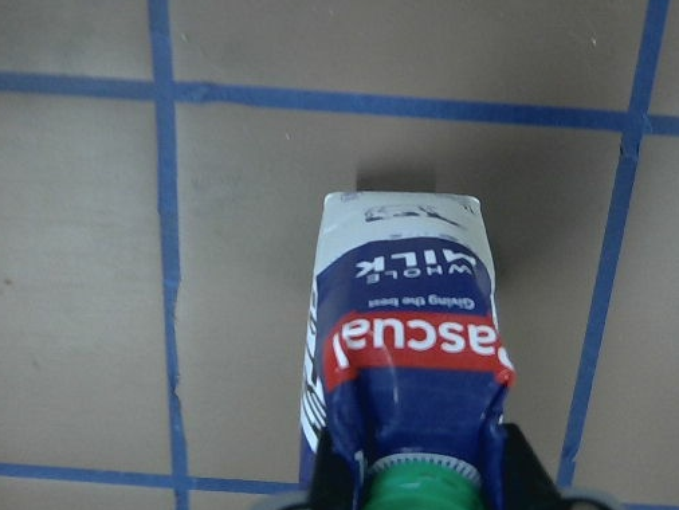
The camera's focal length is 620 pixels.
[INFO] larger camera distance the point at (532, 223) or the point at (570, 478): point at (570, 478)
[INFO] distance from camera to the point at (365, 424) (metres): 0.15
[INFO] the point at (10, 210) vs the point at (440, 385) closest: point at (440, 385)
